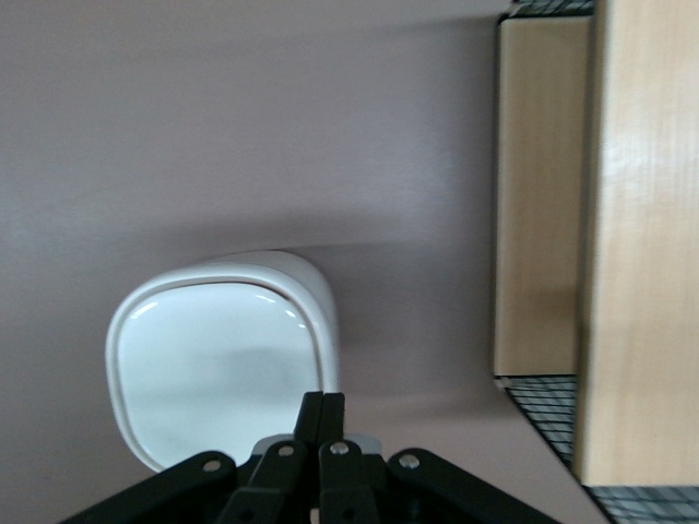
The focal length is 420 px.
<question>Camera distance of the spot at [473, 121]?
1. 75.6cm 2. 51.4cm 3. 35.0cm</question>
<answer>3. 35.0cm</answer>
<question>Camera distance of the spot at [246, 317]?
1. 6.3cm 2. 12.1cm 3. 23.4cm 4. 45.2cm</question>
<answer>3. 23.4cm</answer>
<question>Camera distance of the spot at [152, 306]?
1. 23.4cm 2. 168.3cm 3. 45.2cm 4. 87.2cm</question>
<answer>1. 23.4cm</answer>
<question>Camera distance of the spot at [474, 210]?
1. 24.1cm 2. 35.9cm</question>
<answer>2. 35.9cm</answer>
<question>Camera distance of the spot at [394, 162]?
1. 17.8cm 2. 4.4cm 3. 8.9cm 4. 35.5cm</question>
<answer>4. 35.5cm</answer>
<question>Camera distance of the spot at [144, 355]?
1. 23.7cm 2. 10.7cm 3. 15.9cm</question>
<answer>1. 23.7cm</answer>
